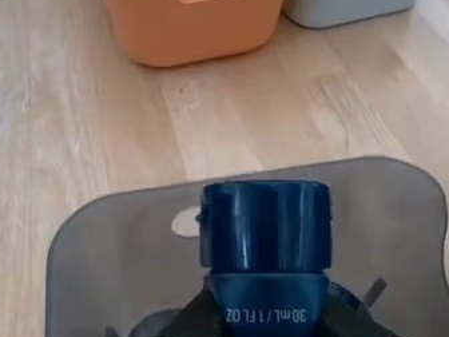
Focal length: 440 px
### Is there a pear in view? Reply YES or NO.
NO

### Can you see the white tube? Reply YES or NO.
NO

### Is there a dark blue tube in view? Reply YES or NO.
YES

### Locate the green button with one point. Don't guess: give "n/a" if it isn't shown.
n/a

